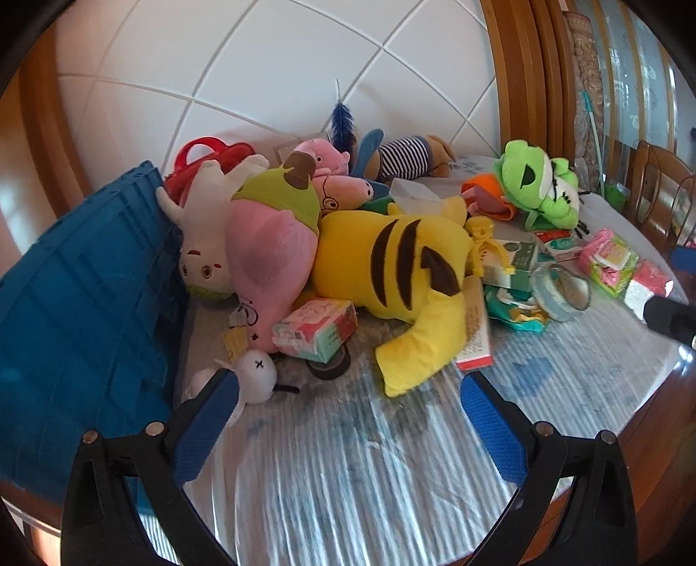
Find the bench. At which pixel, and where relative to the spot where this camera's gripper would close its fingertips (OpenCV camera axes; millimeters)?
(348, 457), offset (2, 136, 113)

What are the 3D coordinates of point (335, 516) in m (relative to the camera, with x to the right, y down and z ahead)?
(-0.012, 0.219, 0.198)

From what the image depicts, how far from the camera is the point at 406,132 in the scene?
2.575ft

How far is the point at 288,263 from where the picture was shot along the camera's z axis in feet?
0.922

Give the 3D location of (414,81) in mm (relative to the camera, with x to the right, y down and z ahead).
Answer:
(225, -716, 667)

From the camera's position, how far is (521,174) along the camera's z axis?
36.5 cm

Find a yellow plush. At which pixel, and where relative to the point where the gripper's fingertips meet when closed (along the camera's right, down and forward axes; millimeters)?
(392, 270), offset (49, -61, 159)

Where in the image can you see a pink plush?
(270, 248)

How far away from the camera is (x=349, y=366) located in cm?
32.9

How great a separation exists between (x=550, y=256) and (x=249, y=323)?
18.37 inches

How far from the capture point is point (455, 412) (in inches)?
10.00

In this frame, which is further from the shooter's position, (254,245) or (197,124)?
(197,124)

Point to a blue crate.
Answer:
(78, 305)

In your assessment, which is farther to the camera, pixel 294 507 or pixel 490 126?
pixel 490 126

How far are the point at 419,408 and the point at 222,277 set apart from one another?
13.40 inches

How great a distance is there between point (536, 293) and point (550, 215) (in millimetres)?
245

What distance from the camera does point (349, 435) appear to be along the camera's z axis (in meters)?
0.263

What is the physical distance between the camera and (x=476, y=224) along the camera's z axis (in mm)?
406

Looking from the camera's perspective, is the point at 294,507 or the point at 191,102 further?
the point at 191,102

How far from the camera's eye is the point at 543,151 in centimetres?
35.1

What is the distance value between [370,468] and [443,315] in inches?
6.86
